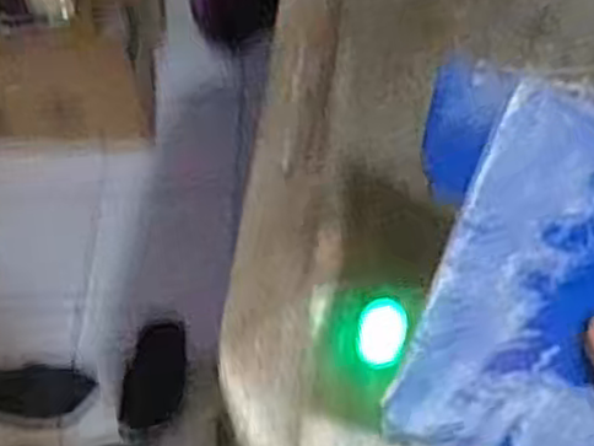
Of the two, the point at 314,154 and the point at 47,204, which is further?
the point at 47,204

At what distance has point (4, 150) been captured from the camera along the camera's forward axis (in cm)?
198.6

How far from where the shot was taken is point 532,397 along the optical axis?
418 millimetres

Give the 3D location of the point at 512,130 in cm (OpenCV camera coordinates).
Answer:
(9.6, -4.1, 40.8)

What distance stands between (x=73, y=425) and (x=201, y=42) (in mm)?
1022

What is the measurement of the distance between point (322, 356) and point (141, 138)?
156.2 cm

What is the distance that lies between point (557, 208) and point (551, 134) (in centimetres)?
3.3

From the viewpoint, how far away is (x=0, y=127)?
1.976 meters

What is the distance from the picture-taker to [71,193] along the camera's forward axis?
195.6 centimetres

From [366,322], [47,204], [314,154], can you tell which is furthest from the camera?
[47,204]

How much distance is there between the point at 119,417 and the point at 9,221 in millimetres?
515

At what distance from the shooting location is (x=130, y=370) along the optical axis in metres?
1.699

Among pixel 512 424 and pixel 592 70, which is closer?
pixel 512 424

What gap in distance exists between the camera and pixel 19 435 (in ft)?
5.502

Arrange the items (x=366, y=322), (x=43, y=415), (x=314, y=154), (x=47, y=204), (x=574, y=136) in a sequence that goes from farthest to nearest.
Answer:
(x=47, y=204), (x=43, y=415), (x=314, y=154), (x=366, y=322), (x=574, y=136)

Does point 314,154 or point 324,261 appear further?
point 314,154

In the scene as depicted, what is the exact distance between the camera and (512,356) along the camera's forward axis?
0.420 meters

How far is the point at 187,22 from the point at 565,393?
1983 mm

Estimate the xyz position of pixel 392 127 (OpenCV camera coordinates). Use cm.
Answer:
(6.8, -6.8, 65.7)

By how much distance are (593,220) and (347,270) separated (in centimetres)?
21.4

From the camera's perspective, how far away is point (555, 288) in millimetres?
409

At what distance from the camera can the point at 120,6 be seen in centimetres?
201.2

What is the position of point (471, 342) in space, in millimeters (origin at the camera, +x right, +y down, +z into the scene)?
(82, 56, 426)
